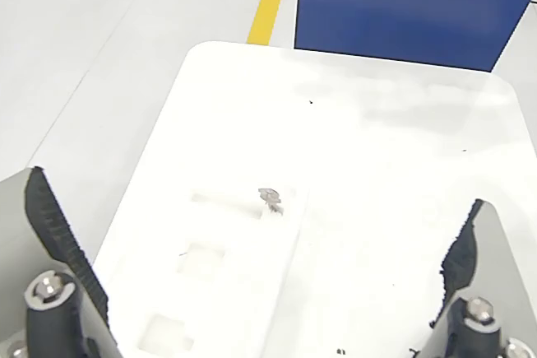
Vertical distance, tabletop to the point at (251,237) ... 0.033 metres.
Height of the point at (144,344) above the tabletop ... 0.025 metres.
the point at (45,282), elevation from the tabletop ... 0.373 metres.
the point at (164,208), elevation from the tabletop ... 0.031 metres.
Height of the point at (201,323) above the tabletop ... 0.031 metres.
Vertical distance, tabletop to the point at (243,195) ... 0.031 metres.
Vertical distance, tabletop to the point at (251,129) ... 0.000 metres.
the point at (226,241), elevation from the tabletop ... 0.030 metres.
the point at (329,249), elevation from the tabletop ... 0.000 metres.
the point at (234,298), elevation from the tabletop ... 0.034 metres.
